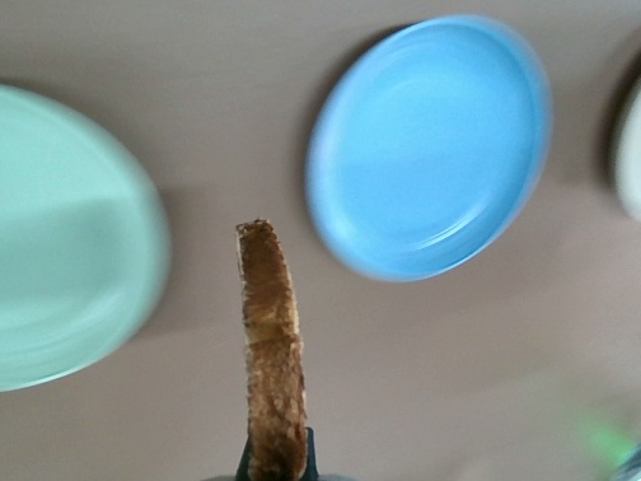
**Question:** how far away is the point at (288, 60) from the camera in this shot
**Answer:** ~13.2 in

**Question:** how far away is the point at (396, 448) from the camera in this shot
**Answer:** ~21.6 in

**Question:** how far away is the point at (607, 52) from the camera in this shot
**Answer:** ~17.0 in

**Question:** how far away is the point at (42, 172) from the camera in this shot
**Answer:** ~11.8 in

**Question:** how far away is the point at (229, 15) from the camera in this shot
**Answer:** ~12.3 in

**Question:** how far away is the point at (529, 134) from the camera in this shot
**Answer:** ~16.1 in

